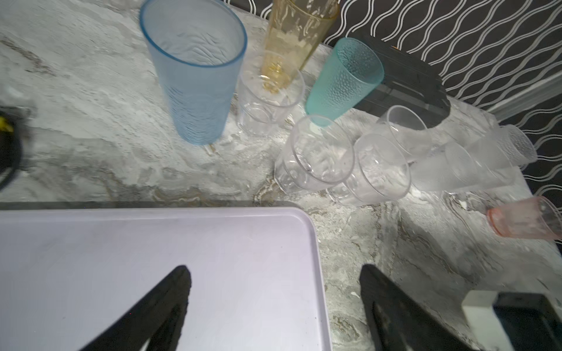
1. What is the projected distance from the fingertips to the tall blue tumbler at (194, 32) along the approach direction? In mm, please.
172 millimetres.
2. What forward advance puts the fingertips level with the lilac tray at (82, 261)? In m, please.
0.07 metres.
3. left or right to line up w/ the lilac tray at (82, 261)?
Left.
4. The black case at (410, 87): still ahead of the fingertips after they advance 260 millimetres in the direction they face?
Yes.
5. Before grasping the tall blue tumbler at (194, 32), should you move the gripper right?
No.
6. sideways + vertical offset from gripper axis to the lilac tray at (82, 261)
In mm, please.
186 millimetres left; 74 millimetres down.
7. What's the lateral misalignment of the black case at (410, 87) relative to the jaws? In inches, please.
10 inches right.
